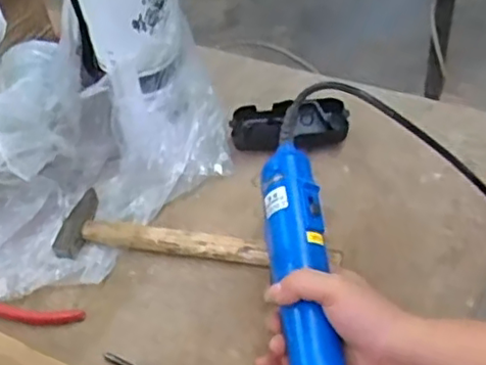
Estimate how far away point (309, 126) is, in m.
0.61
